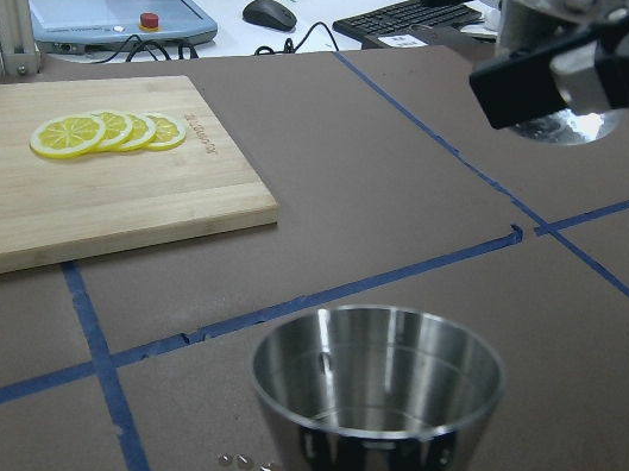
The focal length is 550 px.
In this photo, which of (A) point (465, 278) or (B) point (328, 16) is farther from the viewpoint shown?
(B) point (328, 16)

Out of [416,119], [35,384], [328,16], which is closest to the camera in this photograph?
[35,384]

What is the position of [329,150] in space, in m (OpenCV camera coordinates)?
(0.015, -0.085, 0.552)

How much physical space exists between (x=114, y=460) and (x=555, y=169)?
1.708ft

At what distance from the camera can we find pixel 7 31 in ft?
1.71

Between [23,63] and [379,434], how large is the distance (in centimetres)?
56.8

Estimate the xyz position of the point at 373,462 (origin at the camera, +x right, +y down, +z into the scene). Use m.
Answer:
(0.012, 0.045, 0.110)

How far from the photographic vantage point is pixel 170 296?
14.55 inches

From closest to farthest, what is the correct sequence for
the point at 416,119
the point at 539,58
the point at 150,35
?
the point at 539,58, the point at 416,119, the point at 150,35

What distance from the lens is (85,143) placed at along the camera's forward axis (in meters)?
0.44

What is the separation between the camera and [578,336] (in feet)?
1.33

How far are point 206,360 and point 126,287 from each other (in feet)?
0.27

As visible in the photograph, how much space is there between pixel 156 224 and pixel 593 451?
0.32 m

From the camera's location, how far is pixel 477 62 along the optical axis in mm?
824

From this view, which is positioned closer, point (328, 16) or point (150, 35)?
point (150, 35)

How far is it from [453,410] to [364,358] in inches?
1.14

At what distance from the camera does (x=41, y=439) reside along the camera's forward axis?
281 millimetres

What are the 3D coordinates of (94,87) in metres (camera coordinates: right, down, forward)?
(-0.212, -0.143, 0.536)

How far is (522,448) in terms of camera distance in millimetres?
322

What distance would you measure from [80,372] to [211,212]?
0.497ft

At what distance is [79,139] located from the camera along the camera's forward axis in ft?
1.47

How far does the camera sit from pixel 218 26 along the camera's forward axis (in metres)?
0.96

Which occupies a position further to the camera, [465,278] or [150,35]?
[150,35]
